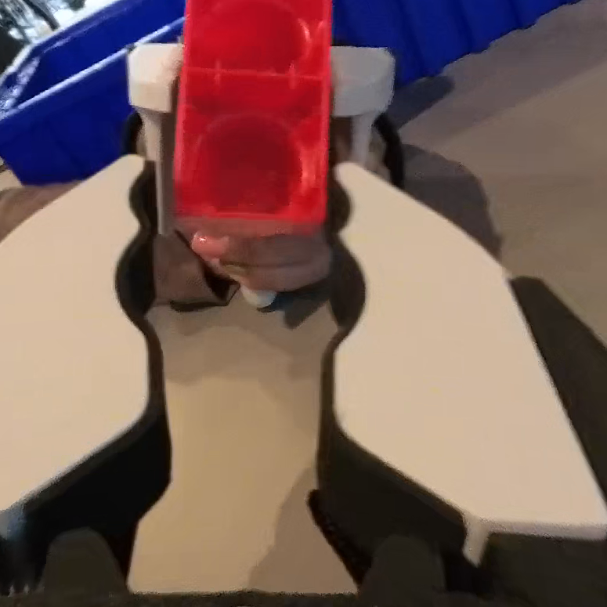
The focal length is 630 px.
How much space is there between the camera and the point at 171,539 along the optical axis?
21.0cm

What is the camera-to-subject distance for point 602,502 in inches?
2.74

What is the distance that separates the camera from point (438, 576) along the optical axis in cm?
6.2

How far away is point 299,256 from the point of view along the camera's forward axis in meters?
0.24

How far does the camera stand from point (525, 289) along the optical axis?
9.4 cm

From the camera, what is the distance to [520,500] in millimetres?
69

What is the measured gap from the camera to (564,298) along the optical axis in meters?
0.22

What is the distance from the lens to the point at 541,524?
0.221 ft

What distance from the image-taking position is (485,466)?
71 mm
